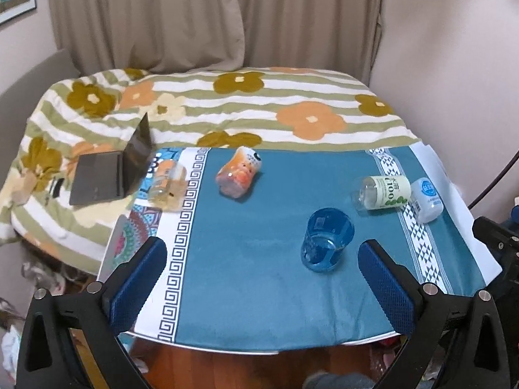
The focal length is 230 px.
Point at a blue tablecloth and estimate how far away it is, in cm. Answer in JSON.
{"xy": [250, 266], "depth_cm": 32.7}
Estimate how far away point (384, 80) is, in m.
1.228
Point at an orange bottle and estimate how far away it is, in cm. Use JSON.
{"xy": [239, 175], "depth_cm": 38.4}
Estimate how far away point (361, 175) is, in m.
0.466
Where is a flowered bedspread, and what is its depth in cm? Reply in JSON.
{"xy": [228, 111], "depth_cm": 95.1}
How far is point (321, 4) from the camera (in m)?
1.102
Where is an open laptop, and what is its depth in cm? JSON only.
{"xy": [114, 170], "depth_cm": 71.9}
